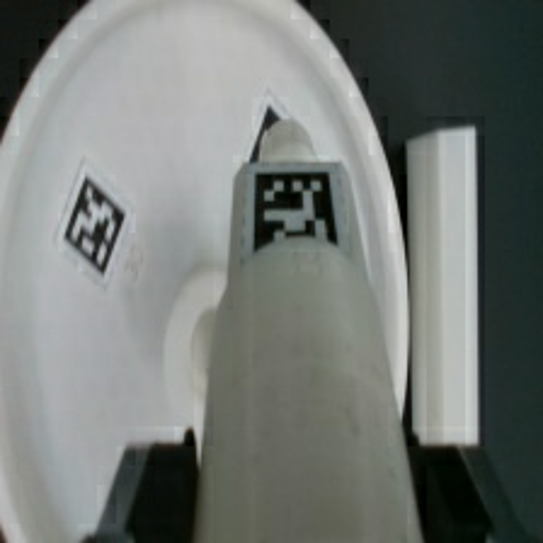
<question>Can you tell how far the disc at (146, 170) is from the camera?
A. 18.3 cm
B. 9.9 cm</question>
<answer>A</answer>
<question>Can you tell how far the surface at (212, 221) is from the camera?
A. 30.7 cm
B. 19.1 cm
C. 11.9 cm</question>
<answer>B</answer>
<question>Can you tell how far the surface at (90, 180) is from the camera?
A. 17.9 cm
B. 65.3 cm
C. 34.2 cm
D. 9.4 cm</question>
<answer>A</answer>
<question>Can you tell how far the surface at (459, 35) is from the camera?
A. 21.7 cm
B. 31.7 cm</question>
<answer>A</answer>
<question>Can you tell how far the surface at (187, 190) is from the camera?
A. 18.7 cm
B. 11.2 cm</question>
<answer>A</answer>
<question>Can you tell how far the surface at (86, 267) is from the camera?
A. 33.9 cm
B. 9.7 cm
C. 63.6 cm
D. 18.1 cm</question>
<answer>D</answer>
